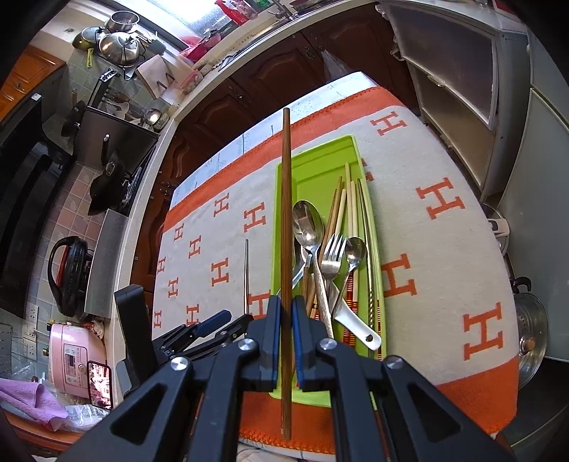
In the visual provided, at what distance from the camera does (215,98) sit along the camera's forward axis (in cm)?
79.8

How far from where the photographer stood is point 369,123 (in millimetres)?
287

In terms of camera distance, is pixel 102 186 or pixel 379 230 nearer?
pixel 379 230

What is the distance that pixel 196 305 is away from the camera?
0.380 metres

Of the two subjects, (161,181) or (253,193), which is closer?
(253,193)

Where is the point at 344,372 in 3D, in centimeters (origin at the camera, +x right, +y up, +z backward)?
(2.0, -4.3, -6.2)

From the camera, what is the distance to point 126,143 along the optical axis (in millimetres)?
783

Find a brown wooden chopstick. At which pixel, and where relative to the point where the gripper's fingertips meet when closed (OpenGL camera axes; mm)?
[285, 220], offset (-1, 50, 7)

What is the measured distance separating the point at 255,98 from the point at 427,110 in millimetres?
840

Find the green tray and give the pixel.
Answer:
(279, 198)

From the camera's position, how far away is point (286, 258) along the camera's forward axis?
12.1 cm

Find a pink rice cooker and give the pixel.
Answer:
(76, 359)

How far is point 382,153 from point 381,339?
235 millimetres

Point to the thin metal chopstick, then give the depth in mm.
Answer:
[245,273], 328 mm

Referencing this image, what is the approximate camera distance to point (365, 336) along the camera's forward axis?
17.1cm

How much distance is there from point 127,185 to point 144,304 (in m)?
0.956

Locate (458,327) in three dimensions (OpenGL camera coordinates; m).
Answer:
(0.166, -0.079, -0.148)

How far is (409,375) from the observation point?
0.057 m

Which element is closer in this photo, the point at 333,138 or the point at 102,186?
the point at 333,138

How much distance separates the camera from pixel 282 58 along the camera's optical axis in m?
0.662

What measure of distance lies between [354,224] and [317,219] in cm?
4.4
